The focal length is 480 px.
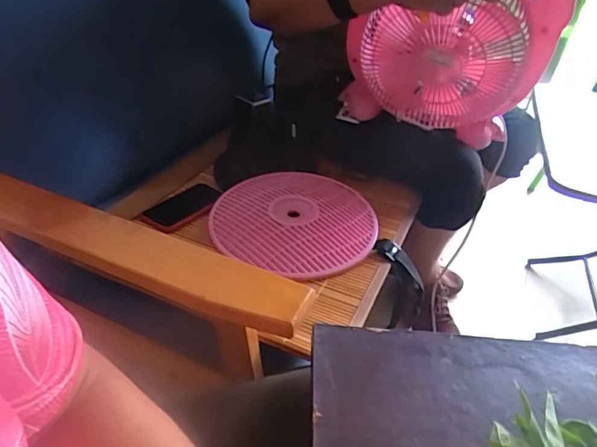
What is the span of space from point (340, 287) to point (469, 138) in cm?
44.4

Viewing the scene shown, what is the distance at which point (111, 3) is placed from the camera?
109.4 cm

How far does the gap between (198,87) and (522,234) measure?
993mm

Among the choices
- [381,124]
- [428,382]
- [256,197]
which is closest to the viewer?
[428,382]

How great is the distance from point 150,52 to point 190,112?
162mm

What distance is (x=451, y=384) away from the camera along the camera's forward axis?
0.405 m

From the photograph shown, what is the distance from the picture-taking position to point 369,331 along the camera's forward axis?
0.440 meters

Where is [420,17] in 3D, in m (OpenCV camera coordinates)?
(0.195, -0.329, 0.763)

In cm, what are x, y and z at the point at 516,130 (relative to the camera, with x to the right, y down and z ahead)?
(51.3, -22.0, 112.9)

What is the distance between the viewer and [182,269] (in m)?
0.481

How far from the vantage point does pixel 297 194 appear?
31.86 inches

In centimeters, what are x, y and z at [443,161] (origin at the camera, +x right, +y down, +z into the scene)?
(27.5, -11.8, 90.6)

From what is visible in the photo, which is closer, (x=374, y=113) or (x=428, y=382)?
(x=428, y=382)

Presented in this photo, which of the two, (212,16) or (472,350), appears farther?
(212,16)

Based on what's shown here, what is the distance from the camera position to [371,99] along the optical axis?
0.915 meters

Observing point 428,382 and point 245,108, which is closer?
point 428,382

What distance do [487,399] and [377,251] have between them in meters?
0.347

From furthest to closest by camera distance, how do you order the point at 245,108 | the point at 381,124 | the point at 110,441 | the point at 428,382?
the point at 245,108 > the point at 381,124 > the point at 428,382 > the point at 110,441

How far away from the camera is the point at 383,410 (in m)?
0.375

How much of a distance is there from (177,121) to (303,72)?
0.318 meters

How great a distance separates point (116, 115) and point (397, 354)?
963mm

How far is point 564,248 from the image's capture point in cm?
135.8

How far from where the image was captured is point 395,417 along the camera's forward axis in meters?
0.369
